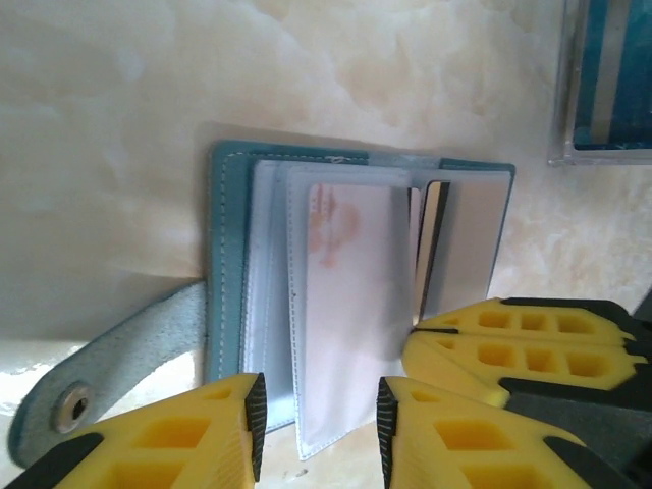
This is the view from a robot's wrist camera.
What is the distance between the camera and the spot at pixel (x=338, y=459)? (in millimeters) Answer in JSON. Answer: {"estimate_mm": 186}
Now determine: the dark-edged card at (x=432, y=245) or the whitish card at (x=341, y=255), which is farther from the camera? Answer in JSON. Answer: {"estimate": "dark-edged card"}
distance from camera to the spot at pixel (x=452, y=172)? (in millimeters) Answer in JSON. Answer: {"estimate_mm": 168}
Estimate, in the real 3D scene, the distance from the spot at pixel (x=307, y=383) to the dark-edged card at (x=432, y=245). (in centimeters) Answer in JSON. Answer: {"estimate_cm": 7.6}
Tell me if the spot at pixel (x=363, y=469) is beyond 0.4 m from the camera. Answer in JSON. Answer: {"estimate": false}
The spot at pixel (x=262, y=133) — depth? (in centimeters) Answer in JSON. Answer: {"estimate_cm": 12.0}
